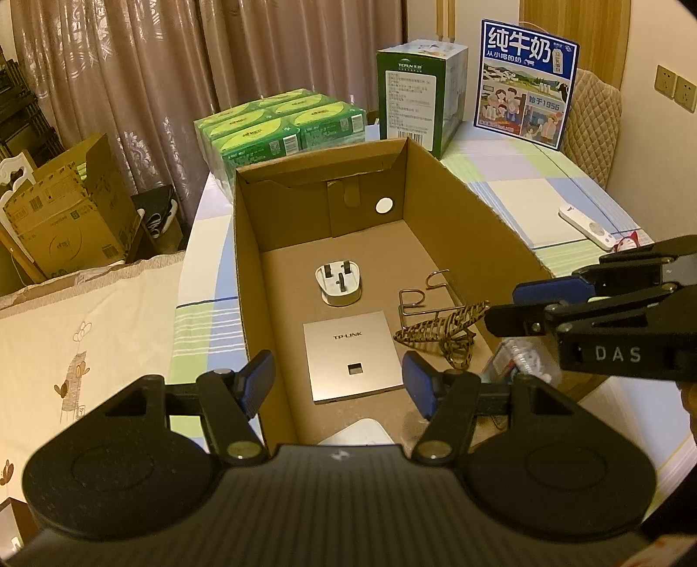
Q1. Checking: how far is the blue milk carton at (527, 83) from my camera right now? A rough figure will do.
A1. 0.54 m

Q2. what's the real distance the silver TP-LINK panel at (348, 353) to the white plug adapter at (339, 287)
A rough figure will do.
A2. 0.08 m

Q3. Which one is deeper in the image, the white plug adapter at (339, 287) or the leopard-patterned clip at (444, 331)?
A3. The white plug adapter

Q4. Along the viewing direction, how far away is the green carton at (414, 96)? A rough figure will do.
A4. 0.50 m

Q5. What's the distance from my viewpoint to the spot at (243, 422)? A rough figure will do.
A5. 0.07 m

Q6. Tell me how much more distant the spot at (160, 165) is than the white remote at (587, 227). A rough figure will do.
A6. 1.02 m

Q7. Which lies at the greater depth: the spot at (201, 252) or the silver TP-LINK panel at (348, 353)?
A7. The spot at (201, 252)

